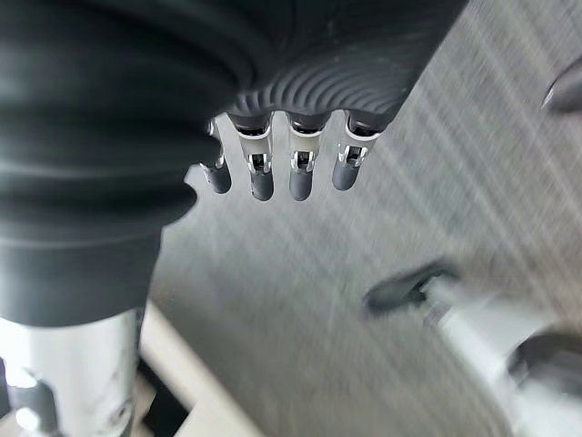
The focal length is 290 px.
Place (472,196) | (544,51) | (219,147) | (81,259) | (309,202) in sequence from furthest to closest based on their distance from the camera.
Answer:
(309,202), (472,196), (544,51), (219,147), (81,259)

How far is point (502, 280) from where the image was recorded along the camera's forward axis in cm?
62.0

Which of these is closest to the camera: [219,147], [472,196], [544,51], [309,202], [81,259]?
[81,259]

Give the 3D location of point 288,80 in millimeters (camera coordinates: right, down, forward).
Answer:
(3, -40, 75)

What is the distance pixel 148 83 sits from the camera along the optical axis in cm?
4.7

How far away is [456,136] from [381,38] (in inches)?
23.22

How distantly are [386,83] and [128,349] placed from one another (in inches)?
3.80

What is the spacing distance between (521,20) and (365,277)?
0.56m

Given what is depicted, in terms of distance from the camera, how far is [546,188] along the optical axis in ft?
1.72

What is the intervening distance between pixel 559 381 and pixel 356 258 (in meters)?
0.47

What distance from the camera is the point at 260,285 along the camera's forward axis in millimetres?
888

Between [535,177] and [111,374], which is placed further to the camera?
[535,177]

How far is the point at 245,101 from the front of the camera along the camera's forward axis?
8.4 centimetres

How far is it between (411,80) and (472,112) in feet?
1.86

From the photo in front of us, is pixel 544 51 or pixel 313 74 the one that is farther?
pixel 544 51

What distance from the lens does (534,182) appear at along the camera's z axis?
1.736ft

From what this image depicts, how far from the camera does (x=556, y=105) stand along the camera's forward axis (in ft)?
1.54

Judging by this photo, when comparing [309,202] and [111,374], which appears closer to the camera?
[111,374]

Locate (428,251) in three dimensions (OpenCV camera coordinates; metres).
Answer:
(0.342, 0.042, 0.654)

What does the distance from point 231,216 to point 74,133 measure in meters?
0.76

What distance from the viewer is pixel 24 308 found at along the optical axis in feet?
0.16

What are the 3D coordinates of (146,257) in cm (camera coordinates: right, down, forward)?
(-2.8, 0.5, 6.2)

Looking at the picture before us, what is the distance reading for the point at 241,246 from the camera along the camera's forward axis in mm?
837
